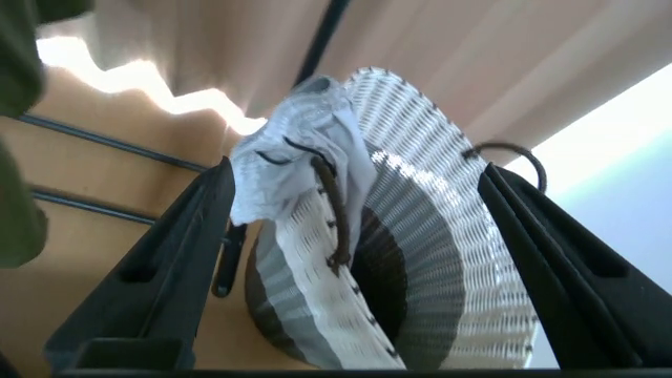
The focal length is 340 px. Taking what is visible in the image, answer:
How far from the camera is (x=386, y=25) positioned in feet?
2.127

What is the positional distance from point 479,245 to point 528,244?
1.533ft

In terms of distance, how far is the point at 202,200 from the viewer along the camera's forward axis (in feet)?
0.393

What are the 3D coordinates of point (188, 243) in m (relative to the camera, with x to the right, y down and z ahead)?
(-0.046, 0.017, 0.105)

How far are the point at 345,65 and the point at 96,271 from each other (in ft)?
2.025

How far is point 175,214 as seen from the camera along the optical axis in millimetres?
110

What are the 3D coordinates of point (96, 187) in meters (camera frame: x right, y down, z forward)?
(-0.429, -0.004, 0.602)

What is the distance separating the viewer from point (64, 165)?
590mm

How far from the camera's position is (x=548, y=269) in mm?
106

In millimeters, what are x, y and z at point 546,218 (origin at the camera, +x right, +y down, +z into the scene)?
(75, 10, 120)

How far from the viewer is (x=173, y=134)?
2.302ft

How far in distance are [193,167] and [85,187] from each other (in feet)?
0.614

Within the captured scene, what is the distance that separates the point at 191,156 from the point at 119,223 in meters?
0.186

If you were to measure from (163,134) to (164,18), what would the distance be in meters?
0.220

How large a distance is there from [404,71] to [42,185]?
28.57 inches

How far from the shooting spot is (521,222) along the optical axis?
0.125 metres

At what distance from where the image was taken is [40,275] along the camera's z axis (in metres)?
0.542

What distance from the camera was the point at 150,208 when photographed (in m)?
0.635
